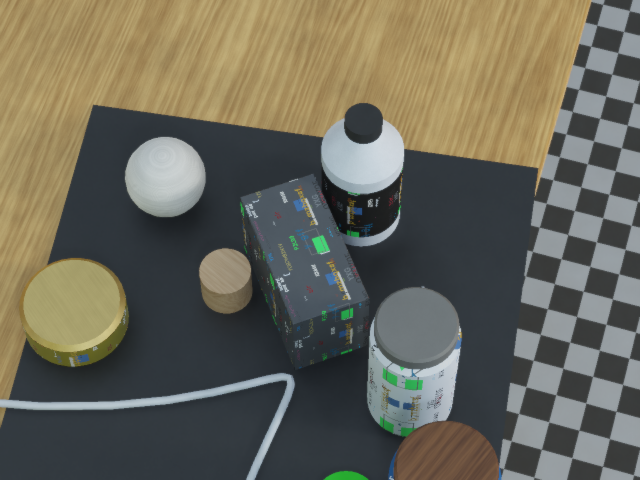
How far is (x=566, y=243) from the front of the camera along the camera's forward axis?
97.18 inches

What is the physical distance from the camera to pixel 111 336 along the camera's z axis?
1.395m

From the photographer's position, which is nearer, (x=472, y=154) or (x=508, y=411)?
(x=472, y=154)

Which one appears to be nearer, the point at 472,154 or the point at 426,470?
the point at 426,470

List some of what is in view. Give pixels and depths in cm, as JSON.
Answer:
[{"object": "bottle", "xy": [363, 175], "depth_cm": 137.9}, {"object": "can", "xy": [74, 312], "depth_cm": 139.8}]

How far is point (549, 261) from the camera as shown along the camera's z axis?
2.454 meters

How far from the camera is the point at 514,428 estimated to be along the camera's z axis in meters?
2.328

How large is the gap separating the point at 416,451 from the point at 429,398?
9.1 cm

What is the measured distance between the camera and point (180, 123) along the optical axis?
1529 millimetres

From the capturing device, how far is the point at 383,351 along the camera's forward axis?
4.188 feet

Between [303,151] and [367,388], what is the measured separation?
0.240 metres

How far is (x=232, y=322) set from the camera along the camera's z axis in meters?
1.432

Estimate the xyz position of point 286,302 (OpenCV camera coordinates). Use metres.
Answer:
(-0.026, 0.048, 1.348)

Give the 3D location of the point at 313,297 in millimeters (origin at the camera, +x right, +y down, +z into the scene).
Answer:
(-5, 44, 1350)

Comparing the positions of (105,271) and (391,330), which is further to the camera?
(105,271)

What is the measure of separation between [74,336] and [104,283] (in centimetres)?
5.2

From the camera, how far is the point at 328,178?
1402 millimetres

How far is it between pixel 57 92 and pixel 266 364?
1.074 ft
